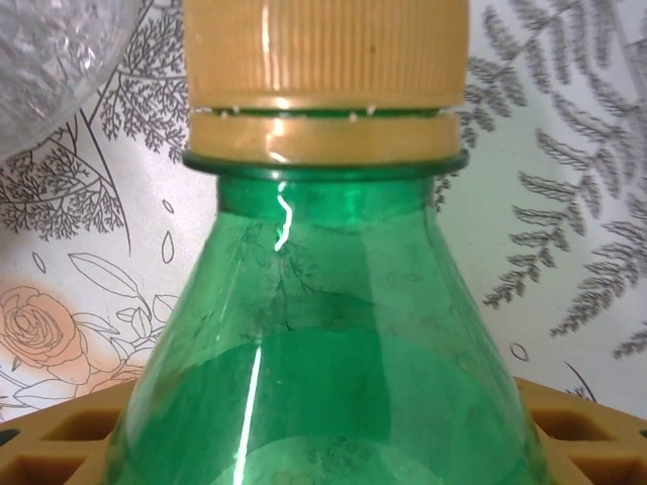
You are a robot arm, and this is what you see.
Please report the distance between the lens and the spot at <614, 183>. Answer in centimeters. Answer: 9.0
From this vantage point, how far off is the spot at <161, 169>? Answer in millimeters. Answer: 96
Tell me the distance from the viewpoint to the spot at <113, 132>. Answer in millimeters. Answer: 94
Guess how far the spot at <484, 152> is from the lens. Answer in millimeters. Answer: 90
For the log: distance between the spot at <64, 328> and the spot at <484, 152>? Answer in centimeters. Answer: 12.2
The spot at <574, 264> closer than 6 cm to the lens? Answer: No
